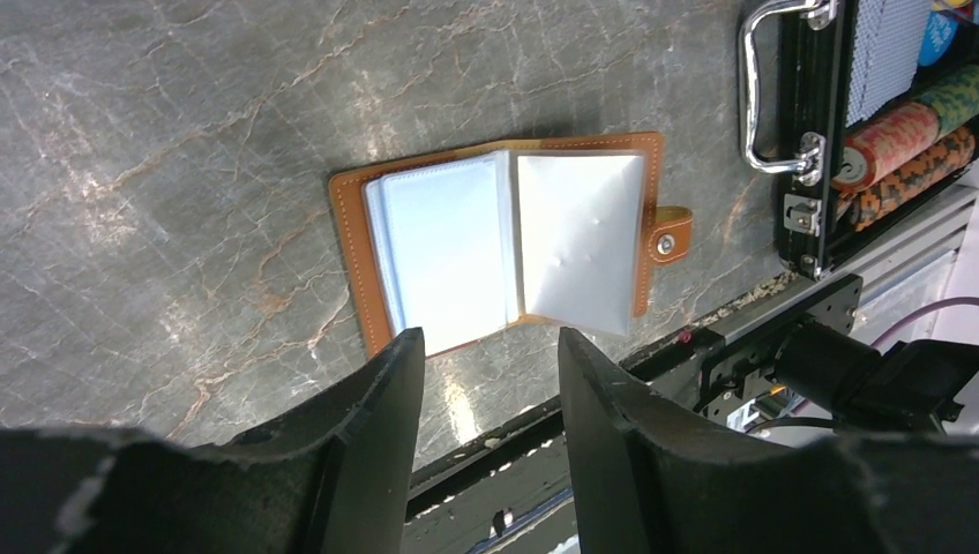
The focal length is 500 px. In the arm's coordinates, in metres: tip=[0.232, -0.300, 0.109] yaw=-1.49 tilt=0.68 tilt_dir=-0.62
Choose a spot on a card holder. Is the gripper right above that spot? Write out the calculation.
Card holder: pixel (507, 242)
Where the gripper would land: (394, 248)
Gap right in the picture ≈ 0.061 m
Gap up in the picture ≈ -0.007 m
Picture right, in the arm's axes = (cos(yaw), sin(yaw)) = (cos(-1.49), sin(-1.49)) = (0.081, -0.997)
Picture up, in the arm's axes = (-sin(yaw), cos(yaw)) = (0.997, 0.081)
Move = gap right × picture right + gap up × picture up = 0.061 × (0.081, -0.997) + (-0.007) × (0.997, 0.081) = (-0.002, -0.061) m
Goal = tip + move = (0.232, -0.300) + (-0.002, -0.061) = (0.230, -0.361) m
Distance to move = √((-0.002)² + (-0.061)²) = 0.061 m
Lined up (within 0.02 m)? 0.061 ≥ 0.02, so no
